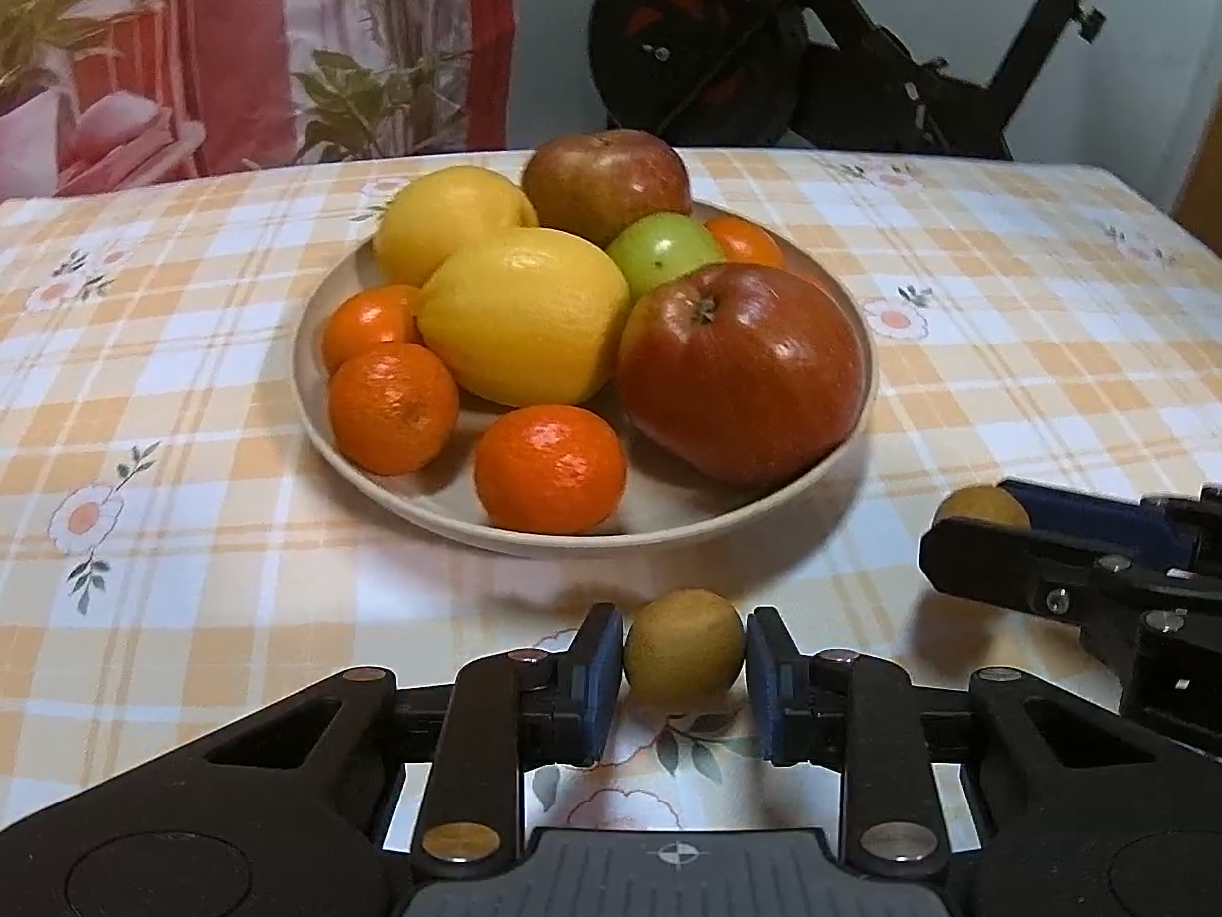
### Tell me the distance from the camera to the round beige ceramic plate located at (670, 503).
21.8 cm.

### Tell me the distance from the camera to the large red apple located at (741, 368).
18.9 cm.

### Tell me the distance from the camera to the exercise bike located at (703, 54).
121.7 cm.

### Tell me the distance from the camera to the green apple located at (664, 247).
23.8 cm.

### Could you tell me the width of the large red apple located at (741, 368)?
6.8 cm.

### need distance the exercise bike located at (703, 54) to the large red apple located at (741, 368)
124.0 cm.

